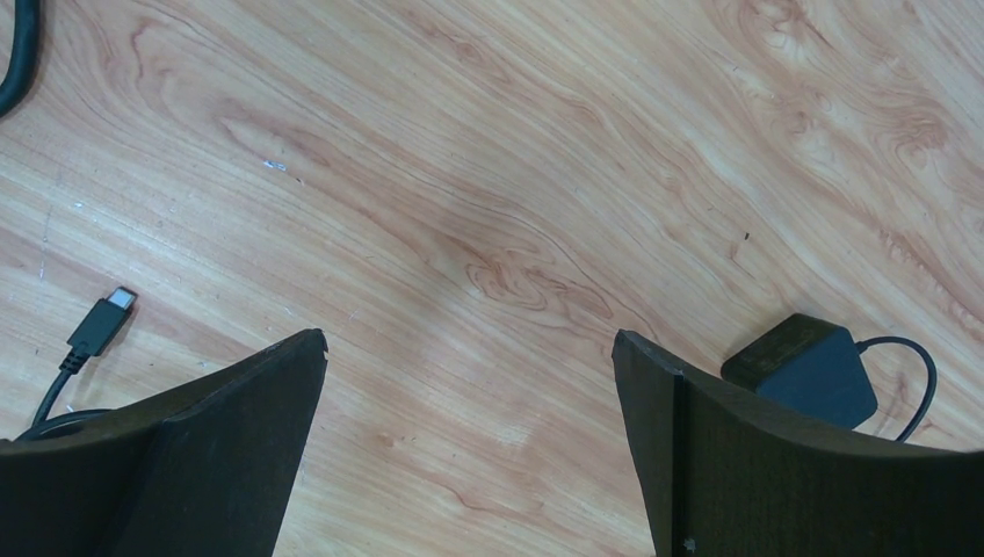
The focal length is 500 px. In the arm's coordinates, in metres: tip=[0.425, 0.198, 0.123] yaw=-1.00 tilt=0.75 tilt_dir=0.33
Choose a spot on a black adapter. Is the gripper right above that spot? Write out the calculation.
Black adapter: pixel (802, 369)
Going straight down, the gripper lands at: (433, 287)
Offset right in the image ≈ 0.189 m
Offset up in the image ≈ -0.044 m
Image right, in the arm's axes = (cos(yaw), sin(yaw)) = (cos(-1.00), sin(-1.00)) = (0.540, -0.841)
Image up, in the arm's axes = (-sin(yaw), cos(yaw)) = (0.841, 0.540)
Move = offset right × image right + offset up × image up = 0.189 × (0.540, -0.841) + (-0.044) × (0.841, 0.540) = (0.065, -0.183) m
Target = tip + move = (0.425, 0.198) + (0.065, -0.183) = (0.490, 0.015) m
Distance to move = √(0.065² + (-0.183)²) = 0.194 m
Lined up (within 0.02 m)? 0.194 ≥ 0.02, so no
